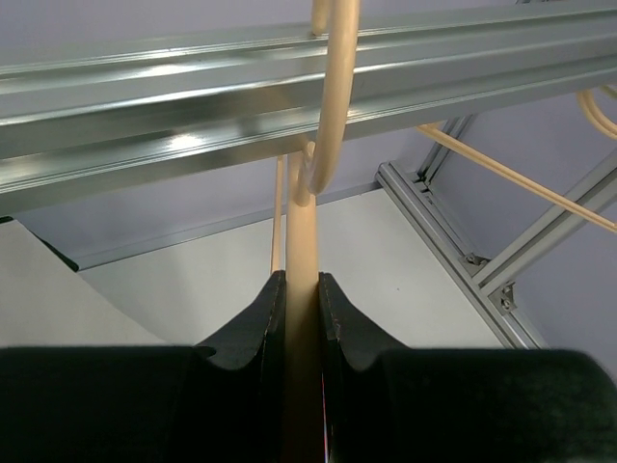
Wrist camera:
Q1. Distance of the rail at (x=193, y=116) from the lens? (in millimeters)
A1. Approx. 106 mm.

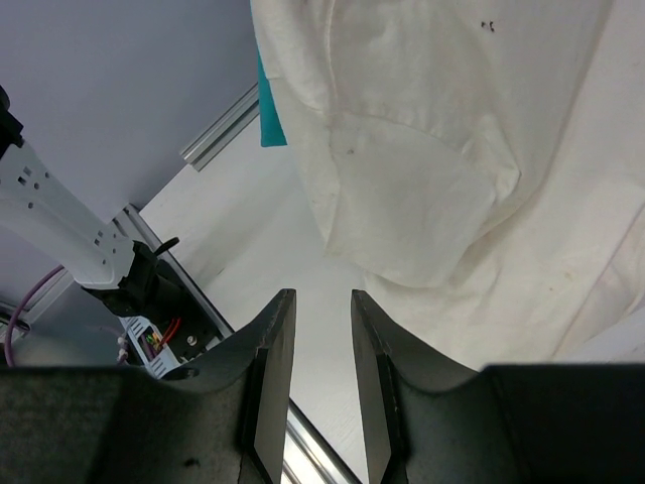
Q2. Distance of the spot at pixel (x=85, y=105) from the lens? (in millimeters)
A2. Approx. 663 mm.

